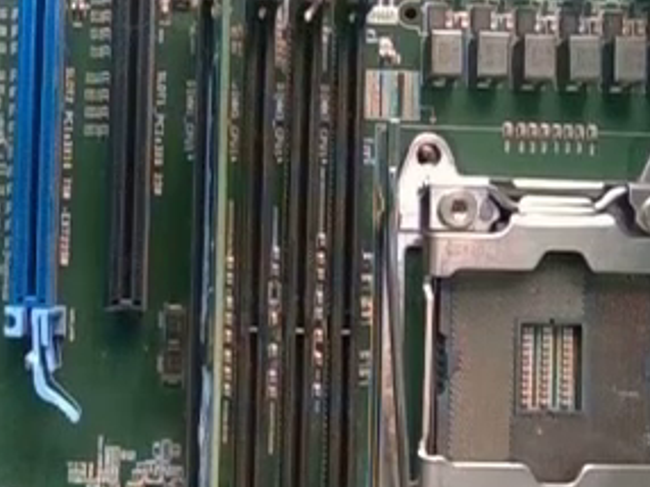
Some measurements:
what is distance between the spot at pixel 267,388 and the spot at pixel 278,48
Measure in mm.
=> ~77 millimeters
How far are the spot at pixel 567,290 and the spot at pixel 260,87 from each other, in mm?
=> About 83 millimeters, straight-line.
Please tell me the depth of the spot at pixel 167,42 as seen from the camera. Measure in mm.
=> Roughly 204 millimeters.
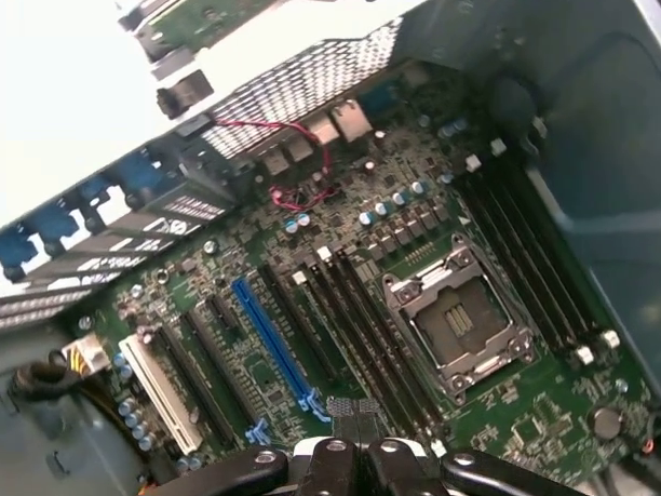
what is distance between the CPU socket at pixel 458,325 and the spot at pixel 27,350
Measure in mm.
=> ~276 millimeters
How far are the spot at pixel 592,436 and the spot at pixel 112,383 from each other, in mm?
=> About 338 millimeters, straight-line.
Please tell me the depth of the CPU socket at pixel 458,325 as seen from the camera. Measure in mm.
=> Roughly 293 millimeters.
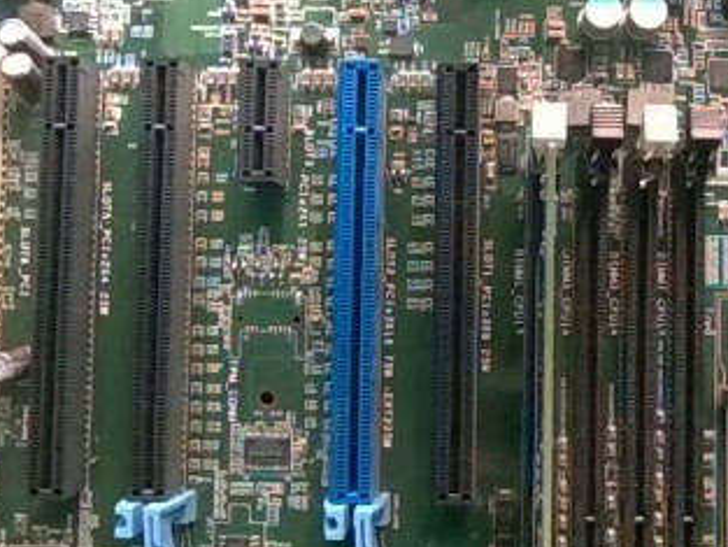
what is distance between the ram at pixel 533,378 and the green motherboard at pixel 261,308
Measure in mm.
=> ~60 millimeters
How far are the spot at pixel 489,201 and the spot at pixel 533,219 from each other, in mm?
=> About 10 millimeters, straight-line.
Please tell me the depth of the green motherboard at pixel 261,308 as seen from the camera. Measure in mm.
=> Roughly 201 millimeters.
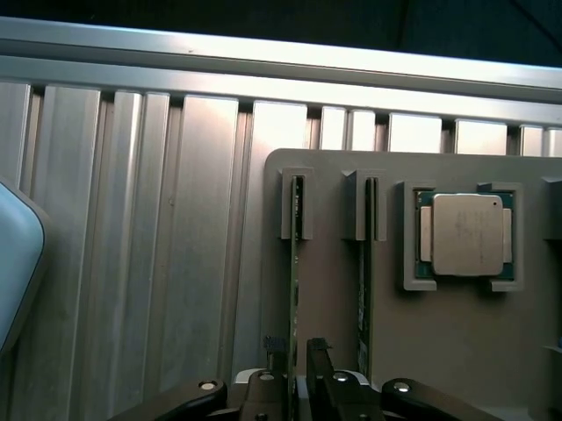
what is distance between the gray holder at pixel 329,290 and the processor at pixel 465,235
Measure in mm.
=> ~76 millimeters
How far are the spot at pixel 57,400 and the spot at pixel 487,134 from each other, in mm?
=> About 287 millimeters, straight-line.
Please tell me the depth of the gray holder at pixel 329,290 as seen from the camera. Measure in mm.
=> Roughly 189 millimeters.
